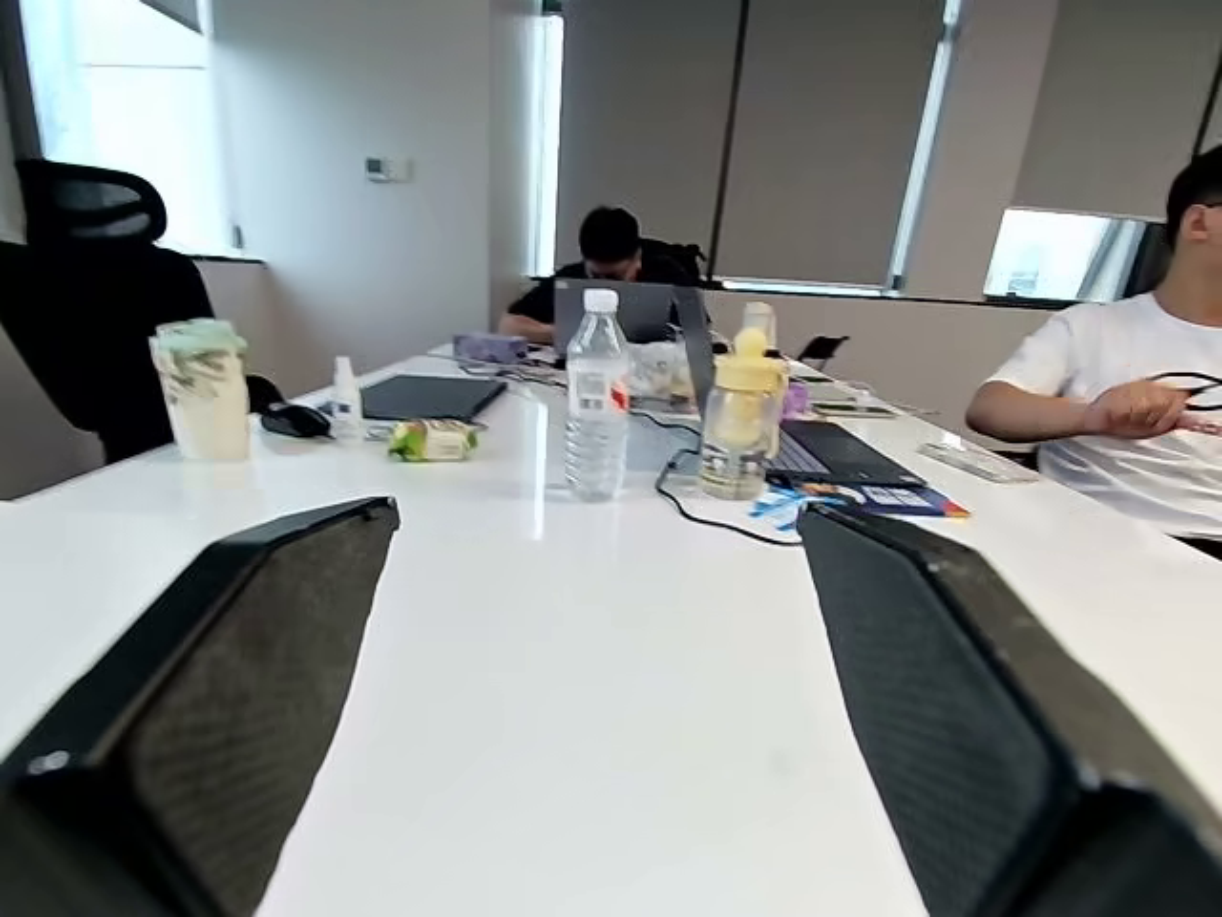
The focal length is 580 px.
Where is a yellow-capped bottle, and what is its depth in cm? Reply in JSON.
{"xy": [737, 421], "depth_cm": 66.5}
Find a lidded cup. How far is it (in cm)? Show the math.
Position in the image: (203, 388)
Edge pixels: (196, 319), (205, 458)
Apparent size = sqrt((205 - 196)^2 + (458 - 319)^2) = 139 px
Actual size ≈ 16.2 cm
Distance = focal length * actual size / apparent size = 580 * 16.2 / 139 = 67.6 cm
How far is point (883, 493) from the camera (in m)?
0.751
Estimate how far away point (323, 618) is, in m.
0.077
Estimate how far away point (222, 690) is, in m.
0.058
